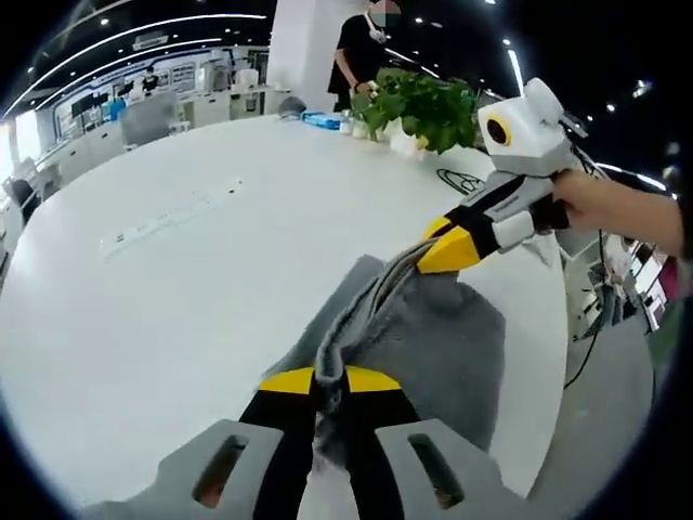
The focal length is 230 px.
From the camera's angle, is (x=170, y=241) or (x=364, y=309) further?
(x=170, y=241)

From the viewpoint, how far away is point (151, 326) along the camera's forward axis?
6.24 inches

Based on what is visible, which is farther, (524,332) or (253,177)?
(253,177)

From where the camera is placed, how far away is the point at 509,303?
0.26m

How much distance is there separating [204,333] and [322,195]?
0.27m

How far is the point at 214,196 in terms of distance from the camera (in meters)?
0.32

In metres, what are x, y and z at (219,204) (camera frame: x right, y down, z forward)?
(-0.179, -0.089, 0.304)

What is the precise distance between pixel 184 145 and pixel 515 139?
72.8 cm

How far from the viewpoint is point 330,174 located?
42.2 cm

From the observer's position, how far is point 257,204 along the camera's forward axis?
0.32 m

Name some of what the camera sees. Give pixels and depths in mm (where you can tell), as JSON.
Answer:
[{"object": "potted plant", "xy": [417, 107], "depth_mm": 467}, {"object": "cable", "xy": [460, 179]}, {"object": "white table", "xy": [195, 283], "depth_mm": 204}, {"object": "grey towel", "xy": [433, 347]}, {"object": "power strip", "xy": [161, 216], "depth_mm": 266}, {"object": "person", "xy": [363, 50]}]

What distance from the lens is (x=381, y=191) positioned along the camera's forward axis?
0.41 m

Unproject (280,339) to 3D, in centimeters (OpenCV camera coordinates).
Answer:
(-4.9, 6.4, 18.4)

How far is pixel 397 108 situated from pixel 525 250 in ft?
1.54

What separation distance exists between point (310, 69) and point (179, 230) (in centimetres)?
309.9

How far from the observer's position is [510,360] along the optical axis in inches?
7.78

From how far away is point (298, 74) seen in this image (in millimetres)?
2195

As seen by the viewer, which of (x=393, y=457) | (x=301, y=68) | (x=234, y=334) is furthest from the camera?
(x=301, y=68)
